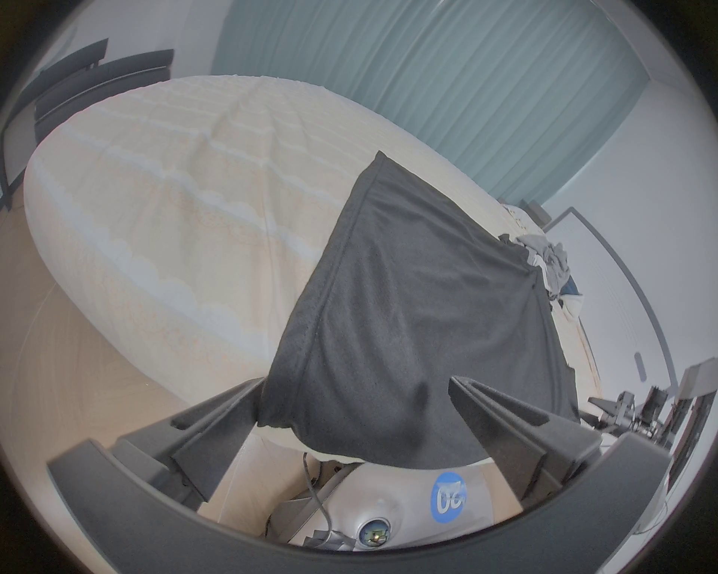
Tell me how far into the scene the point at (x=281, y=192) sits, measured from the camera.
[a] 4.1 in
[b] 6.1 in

b

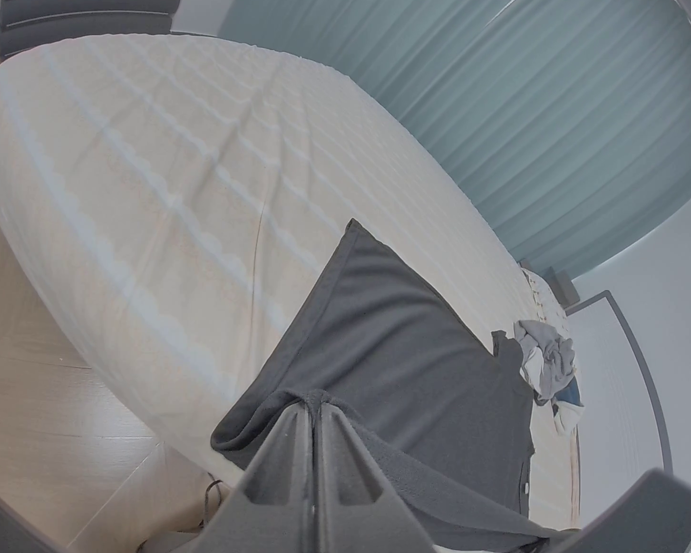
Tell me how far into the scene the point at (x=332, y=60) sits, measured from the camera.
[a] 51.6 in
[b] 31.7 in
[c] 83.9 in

a

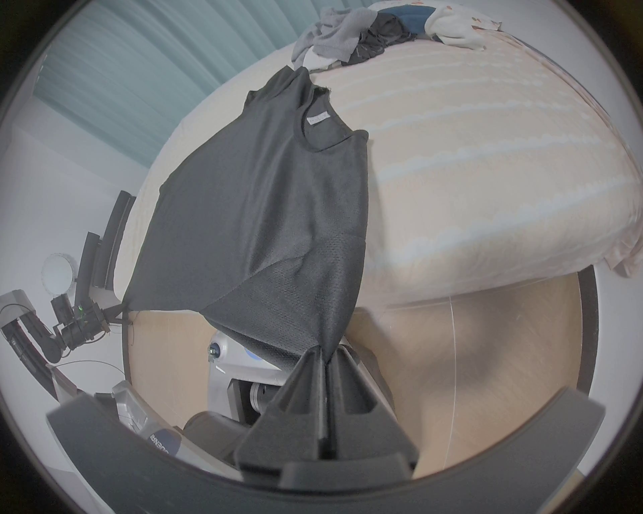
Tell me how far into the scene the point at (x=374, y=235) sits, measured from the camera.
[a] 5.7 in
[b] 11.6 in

a

